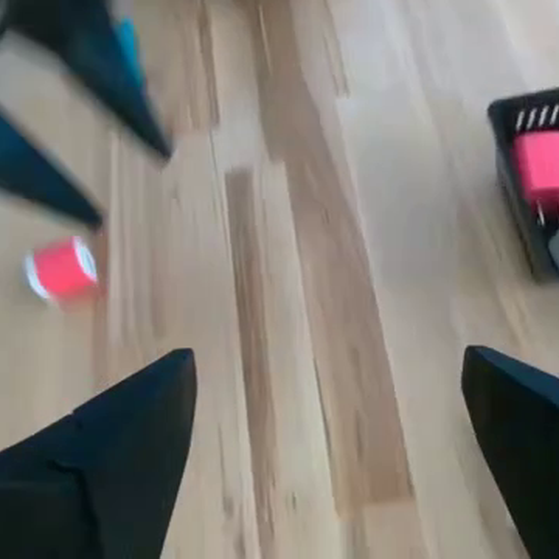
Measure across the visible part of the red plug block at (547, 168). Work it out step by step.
Physical size ≈ 4.8 cm
Edges: (539, 132), (557, 210)
Size in the image = √((557 − 539)² + (210 − 132)²) = 80 px
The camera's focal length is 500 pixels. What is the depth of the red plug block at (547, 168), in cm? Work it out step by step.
Distance from the camera = focal length × physical size / size in the image = 500 × 4.8 / 80 = 30.0 cm
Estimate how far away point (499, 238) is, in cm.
31.8
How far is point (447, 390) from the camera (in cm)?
28.9
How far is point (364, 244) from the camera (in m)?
0.329
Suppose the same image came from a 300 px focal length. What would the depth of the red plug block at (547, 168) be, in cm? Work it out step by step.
Distance from the camera = focal length × physical size / size in the image = 300 × 4.8 / 80 = 18.0 cm
